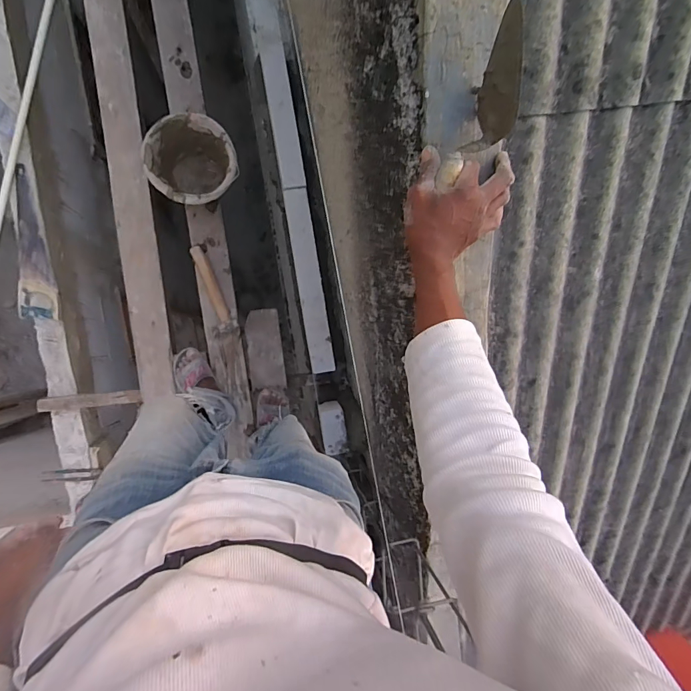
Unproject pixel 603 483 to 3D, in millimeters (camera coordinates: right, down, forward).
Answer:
(652, 348, 1025)

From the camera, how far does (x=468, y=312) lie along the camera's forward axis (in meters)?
0.62

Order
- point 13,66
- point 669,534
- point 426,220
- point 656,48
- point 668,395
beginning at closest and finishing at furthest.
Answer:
1. point 426,220
2. point 656,48
3. point 668,395
4. point 669,534
5. point 13,66

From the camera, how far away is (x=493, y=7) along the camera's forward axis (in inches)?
17.96

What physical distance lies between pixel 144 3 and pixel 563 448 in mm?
1900

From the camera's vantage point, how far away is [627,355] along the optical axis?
0.84m

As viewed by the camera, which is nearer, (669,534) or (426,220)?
(426,220)

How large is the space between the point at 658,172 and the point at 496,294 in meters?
0.32

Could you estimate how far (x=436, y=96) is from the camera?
0.49m

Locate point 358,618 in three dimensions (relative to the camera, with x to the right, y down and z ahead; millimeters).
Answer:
(10, 208, 312)

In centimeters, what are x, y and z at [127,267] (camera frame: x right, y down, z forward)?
(-71.4, -25.7, 133.3)

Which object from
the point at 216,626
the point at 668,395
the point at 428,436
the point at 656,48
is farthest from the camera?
the point at 668,395

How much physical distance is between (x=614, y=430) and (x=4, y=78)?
84.79 inches

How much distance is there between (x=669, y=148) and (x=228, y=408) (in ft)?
3.80

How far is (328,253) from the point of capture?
1.47 meters

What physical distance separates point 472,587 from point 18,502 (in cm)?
196.4

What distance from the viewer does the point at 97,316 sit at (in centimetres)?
174.0

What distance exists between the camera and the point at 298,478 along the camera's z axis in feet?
1.73

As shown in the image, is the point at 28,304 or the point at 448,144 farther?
the point at 28,304

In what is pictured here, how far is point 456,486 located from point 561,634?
0.12m

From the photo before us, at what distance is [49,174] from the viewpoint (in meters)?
1.53

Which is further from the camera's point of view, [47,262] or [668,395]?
[47,262]

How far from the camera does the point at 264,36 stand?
4.290ft
